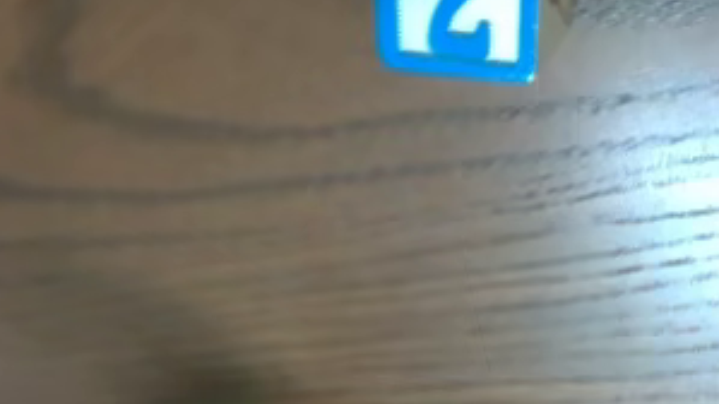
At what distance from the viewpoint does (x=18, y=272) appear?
279mm

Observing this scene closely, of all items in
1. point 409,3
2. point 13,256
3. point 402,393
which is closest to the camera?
point 409,3

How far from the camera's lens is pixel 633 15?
148 mm

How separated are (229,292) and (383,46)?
11.9cm

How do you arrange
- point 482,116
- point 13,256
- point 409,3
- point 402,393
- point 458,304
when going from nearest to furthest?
1. point 409,3
2. point 482,116
3. point 458,304
4. point 402,393
5. point 13,256

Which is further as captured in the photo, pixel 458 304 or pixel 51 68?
pixel 51 68

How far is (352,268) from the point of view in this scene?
21.2 cm

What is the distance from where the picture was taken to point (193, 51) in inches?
7.92

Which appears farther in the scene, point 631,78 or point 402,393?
point 402,393

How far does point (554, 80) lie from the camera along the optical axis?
0.532 ft

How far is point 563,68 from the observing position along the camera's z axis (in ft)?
0.524

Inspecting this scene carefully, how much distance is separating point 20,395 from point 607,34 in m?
0.265

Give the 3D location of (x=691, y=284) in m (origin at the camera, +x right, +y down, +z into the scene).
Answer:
(0.075, 0.019, 0.169)

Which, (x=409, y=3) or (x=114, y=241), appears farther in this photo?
(x=114, y=241)

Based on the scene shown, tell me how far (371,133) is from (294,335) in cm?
7.5

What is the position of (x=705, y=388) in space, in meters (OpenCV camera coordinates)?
(0.084, 0.045, 0.180)

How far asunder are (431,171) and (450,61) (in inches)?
2.10

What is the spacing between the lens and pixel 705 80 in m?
0.148

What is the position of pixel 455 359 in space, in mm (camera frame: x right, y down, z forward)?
(27, 43, 211)

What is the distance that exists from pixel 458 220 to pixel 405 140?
23mm

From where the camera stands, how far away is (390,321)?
21.4 centimetres

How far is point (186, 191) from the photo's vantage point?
0.739 feet

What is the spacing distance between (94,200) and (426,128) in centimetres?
11.4
